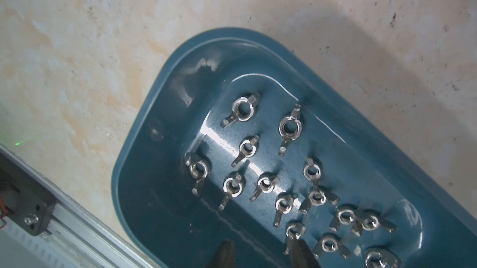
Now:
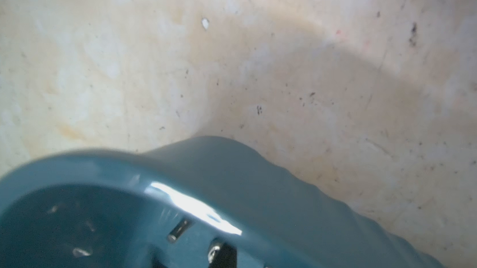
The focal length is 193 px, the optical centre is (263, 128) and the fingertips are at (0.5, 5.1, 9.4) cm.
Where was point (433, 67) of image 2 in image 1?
[401, 42]
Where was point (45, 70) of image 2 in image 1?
out of view
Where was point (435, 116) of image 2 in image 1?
[397, 72]
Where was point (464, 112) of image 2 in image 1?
[413, 73]
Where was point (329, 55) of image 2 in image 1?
[343, 24]
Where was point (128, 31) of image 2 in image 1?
out of view
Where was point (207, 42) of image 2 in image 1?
[268, 0]
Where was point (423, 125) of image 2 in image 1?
[389, 78]
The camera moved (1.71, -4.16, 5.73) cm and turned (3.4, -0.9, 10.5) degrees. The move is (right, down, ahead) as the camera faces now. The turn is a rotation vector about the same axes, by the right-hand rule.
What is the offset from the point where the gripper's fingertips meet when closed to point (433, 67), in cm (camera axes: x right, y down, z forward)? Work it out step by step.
In image 1: (401, 42)
Lens distortion: small
Without the rotation = (401, 42) rotated by (-3.4, 0.9, -10.5) degrees = (385, 31)
Parallax in x = 385 - 433 = -48 px
Pixels from centre = 385 - 263 = 122 px
Depth = (focal length * move right - pixels from centre * move ahead) / parallax = (193 * 1.71 - 122 * 5.73) / (-48) = (330.03 - 699.06) / (-48) = -369.03 / (-48) = 7.7 cm
Right of the camera = (x - centre x) * depth / focal length = (433 - 263) * 7.7 / 193 = 6.8 cm
Down from the camera = (y - centre y) * depth / focal length = (67 - 128) * 7.7 / 193 = -2.4 cm
From the fingertips = (right, down, depth) - fingertips = (6.8, -2.4, 7.7) - (0.5, 5.1, 9.4) = (6.3, -7.5, -1.7) cm
If I closed now, would that point be between the fingertips? no
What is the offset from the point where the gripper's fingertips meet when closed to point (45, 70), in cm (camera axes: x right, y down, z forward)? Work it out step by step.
In image 1: out of view, so can't triangulate
Depth by eye ~ 11.3 cm
Right of the camera ~ -12.9 cm
Down from the camera ~ -3.2 cm
From the fingertips = (right, down, depth) - fingertips = (-12.9, -3.2, 11.3) - (0.5, 5.1, 9.4) = (-13.4, -8.3, 1.9) cm
If I closed now, would that point be between the fingertips? no
